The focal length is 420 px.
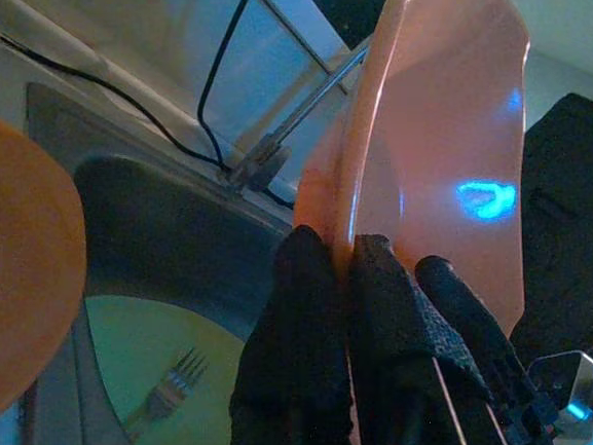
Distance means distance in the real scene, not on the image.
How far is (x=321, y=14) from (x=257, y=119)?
0.527 feet

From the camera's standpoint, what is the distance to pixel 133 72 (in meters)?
0.465

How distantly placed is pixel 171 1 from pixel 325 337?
465 millimetres

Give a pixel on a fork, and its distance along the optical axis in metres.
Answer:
(174,387), 0.374 metres

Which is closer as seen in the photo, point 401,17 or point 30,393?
point 401,17

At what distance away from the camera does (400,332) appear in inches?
2.51

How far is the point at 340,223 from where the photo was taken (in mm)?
89

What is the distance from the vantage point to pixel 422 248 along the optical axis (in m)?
0.209

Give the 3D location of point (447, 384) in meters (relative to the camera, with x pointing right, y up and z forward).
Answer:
(0.022, -0.024, 0.061)

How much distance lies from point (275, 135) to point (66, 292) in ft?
1.229

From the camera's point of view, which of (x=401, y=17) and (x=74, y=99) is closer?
(x=401, y=17)

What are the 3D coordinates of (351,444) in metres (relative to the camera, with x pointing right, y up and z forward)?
(0.008, -0.034, 0.063)

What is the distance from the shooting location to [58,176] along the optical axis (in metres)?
0.250

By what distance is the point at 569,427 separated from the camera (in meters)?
0.208

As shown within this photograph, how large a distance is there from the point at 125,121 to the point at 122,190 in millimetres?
83

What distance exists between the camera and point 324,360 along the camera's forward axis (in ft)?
0.197

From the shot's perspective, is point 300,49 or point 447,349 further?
point 300,49

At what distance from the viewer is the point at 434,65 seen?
16.5cm
